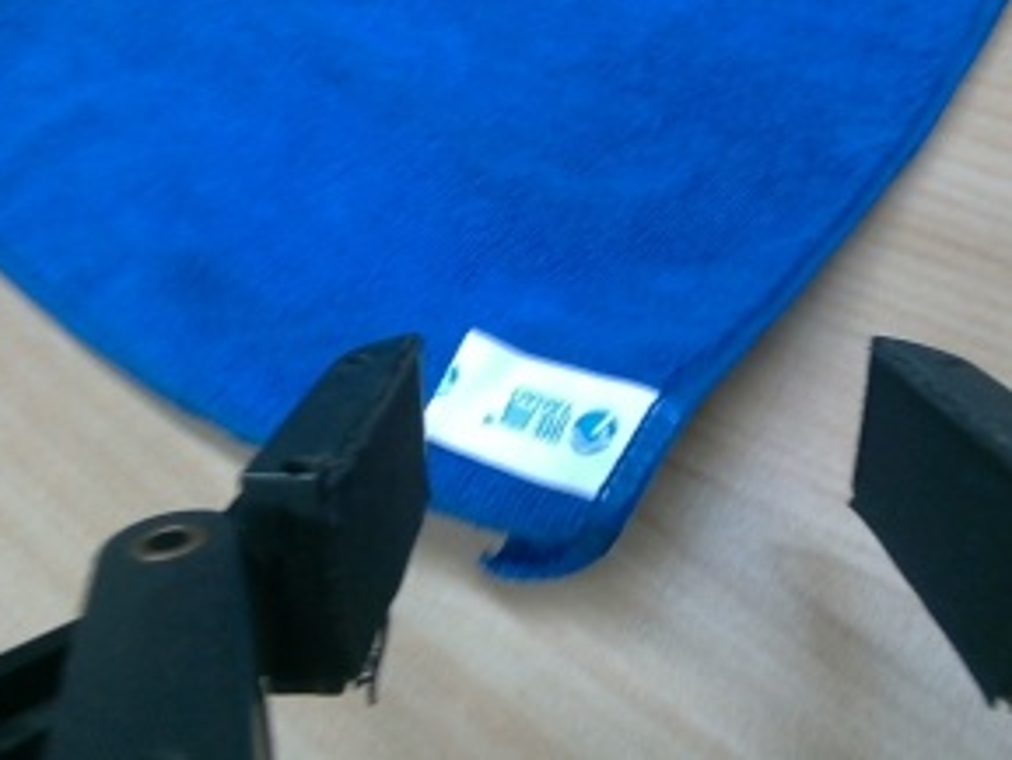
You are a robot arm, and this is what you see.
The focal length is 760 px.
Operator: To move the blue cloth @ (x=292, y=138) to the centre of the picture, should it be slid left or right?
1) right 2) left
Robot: 1
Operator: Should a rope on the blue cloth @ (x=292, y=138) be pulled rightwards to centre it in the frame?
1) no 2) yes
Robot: 2
